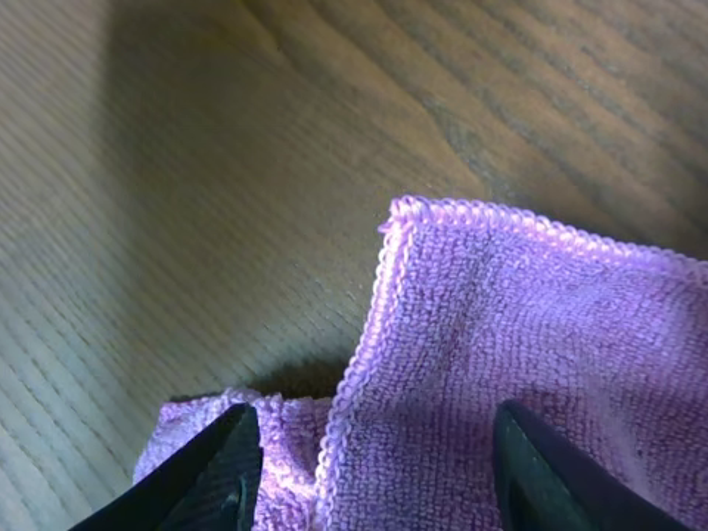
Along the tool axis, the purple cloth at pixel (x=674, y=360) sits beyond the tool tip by 28 millimetres.
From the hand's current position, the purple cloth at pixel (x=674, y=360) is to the right.
